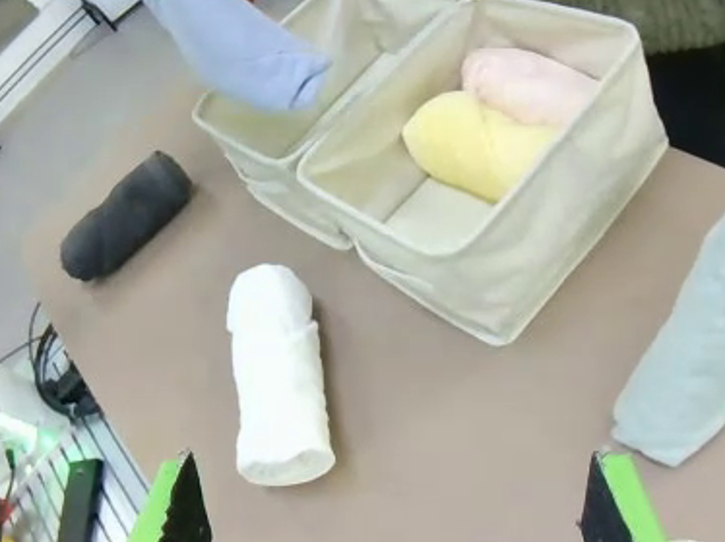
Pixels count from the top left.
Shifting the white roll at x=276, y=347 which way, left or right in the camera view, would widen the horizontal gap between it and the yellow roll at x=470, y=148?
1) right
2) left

2

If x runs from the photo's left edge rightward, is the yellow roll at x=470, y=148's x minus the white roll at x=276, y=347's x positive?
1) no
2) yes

2

